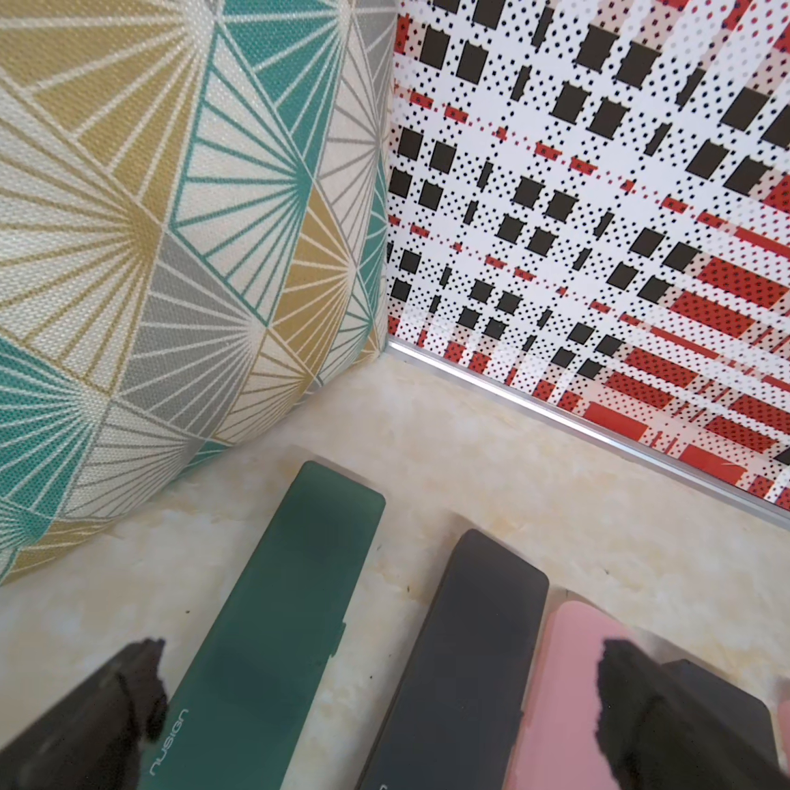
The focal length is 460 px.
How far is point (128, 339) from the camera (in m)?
0.20
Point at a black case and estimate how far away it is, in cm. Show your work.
Position in the image: (434, 769)
Endpoints: (404, 671), (520, 719)
Span in pixels = √((520 − 404)² + (719 − 671)²) = 126 px
Physical span ≈ 7.2 cm
Depth = focal length × physical span / span in pixels = 460 × 7.2 / 126 = 26.3 cm
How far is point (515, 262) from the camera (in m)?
0.44
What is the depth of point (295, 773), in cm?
25.0
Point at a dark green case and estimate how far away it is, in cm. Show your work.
Position in the image: (243, 698)
Endpoints: (214, 622), (321, 676)
Span in pixels = √((321 − 214)² + (676 − 622)²) = 120 px
Physical span ≈ 6.7 cm
Depth = focal length × physical span / span in pixels = 460 × 6.7 / 120 = 25.7 cm
